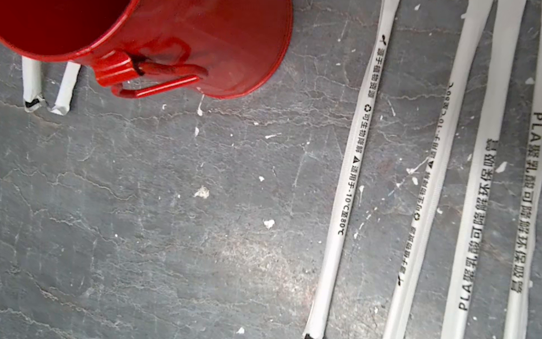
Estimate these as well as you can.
measured depth of point (423, 59) (millimeters) = 199
point (279, 24) range from camera (millimeters) = 217
point (361, 33) depth (from camera) (millimeters) = 214
point (149, 294) observed depth (millimeters) = 292
Distance (point (149, 294), point (279, 24)) (millimeters) = 198
point (294, 91) depth (millimeters) = 235
